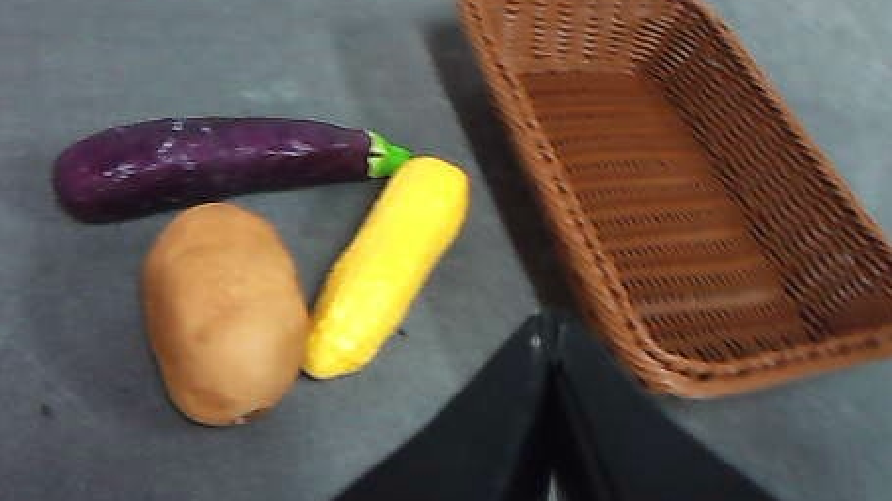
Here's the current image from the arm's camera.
Prompt: For a narrow frame that holds only half the photo, right or left, which half should go in so the purple eggplant is included?
1) right
2) left
Response: 2

Prompt: A tight bounding box around the yellow corn cob must grow to also include the purple eggplant. Which side edge has to be pushed outward, the left or right one?
1) left
2) right
Response: 1

Prompt: If a robot used the rounded orange-brown potato's position as its estimate of where the yellow corn cob is, which way would that estimate be off in the image, right or left?
1) right
2) left
Response: 2

Prompt: Compared with the spot now at the image centre, does the shallow reddish-brown woven wicker basket at pixel (729, 267) slip out of the picture earlier or later when the camera turns left?
1) earlier
2) later
Response: 1

